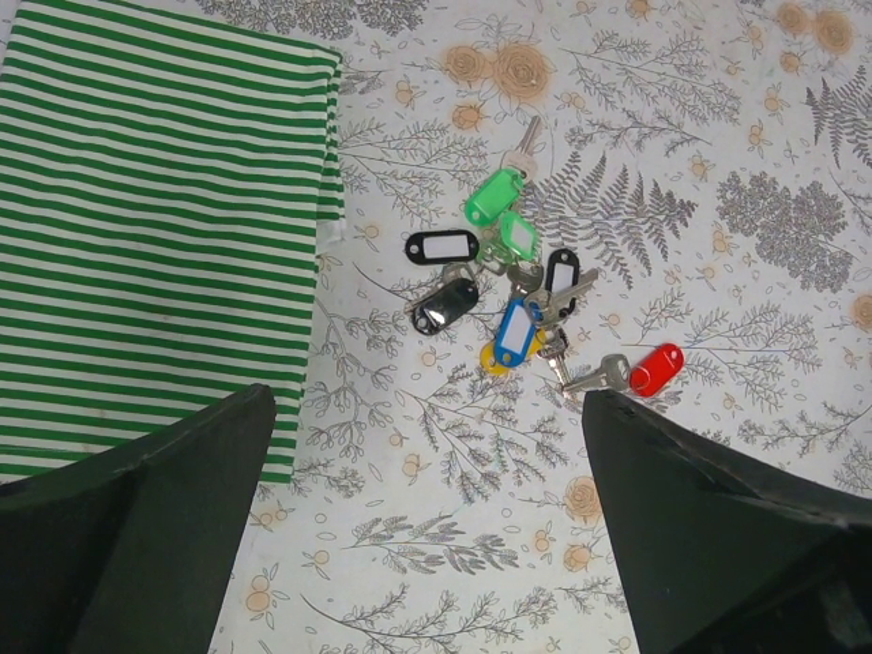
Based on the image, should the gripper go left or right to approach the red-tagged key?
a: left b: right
b
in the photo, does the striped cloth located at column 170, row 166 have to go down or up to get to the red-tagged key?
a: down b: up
a
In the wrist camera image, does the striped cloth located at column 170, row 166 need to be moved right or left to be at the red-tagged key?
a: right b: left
a
